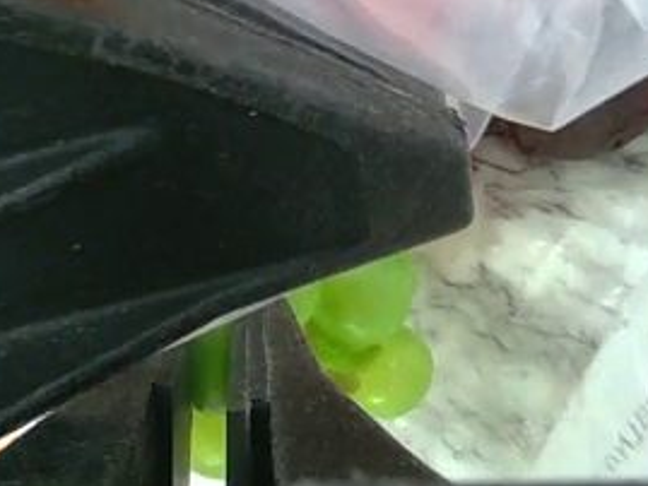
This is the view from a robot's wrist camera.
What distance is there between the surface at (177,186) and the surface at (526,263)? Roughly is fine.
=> about 16 cm
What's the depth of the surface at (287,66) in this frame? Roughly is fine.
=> about 8 cm
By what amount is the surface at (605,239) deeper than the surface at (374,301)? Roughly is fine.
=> about 6 cm
